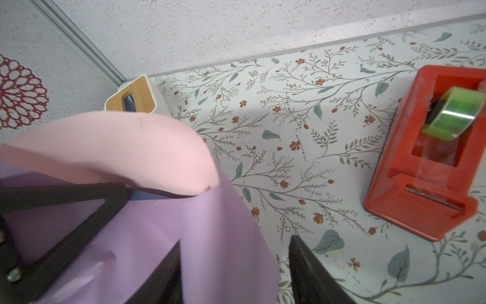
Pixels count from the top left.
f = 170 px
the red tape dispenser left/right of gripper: right
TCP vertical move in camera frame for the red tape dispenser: up
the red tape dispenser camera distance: 16.4 cm
